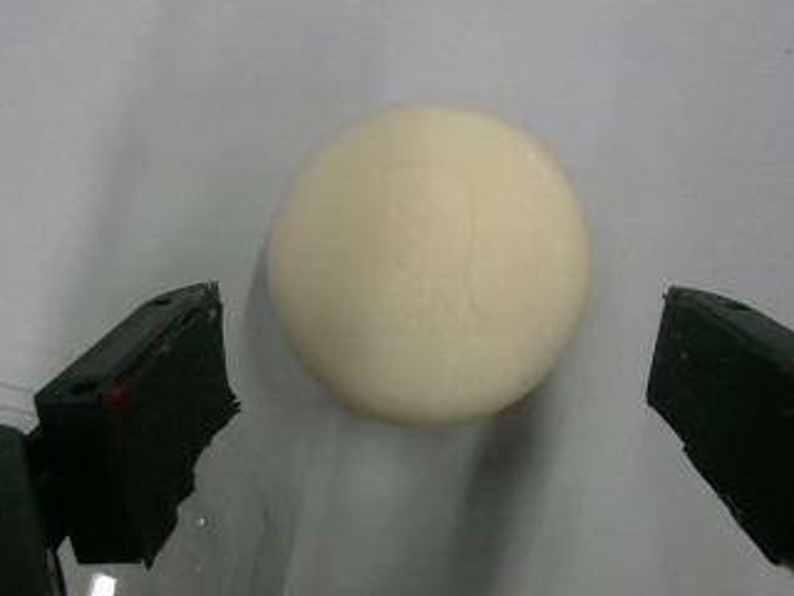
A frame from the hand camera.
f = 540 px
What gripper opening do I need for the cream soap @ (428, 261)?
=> 2.4 inches
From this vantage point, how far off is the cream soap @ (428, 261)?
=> 4.0 inches
